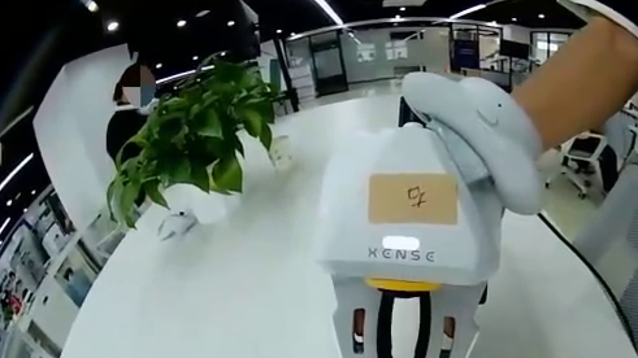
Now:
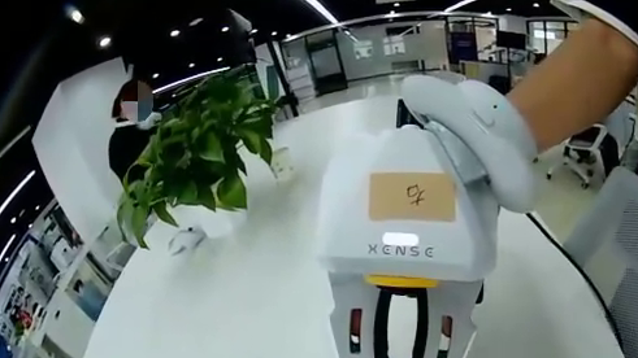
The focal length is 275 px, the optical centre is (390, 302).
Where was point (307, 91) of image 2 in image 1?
[307, 91]
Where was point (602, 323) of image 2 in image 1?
[614, 323]
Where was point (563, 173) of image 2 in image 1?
[561, 182]
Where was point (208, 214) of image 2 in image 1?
[201, 197]
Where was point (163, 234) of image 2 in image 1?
[153, 217]
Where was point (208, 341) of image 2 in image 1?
[192, 329]
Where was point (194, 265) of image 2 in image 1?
[184, 251]
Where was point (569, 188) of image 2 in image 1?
[567, 198]
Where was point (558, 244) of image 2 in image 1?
[567, 242]
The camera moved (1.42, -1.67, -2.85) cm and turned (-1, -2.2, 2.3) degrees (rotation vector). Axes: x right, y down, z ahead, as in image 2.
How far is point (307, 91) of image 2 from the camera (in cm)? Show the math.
Match in image 1: (307, 91)
Lens distortion: too large to triangulate
Depth ≈ 422.8 cm
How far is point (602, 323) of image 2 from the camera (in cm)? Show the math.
Match in image 1: (614, 323)
Lens distortion: too large to triangulate
Depth ≈ 26.7 cm
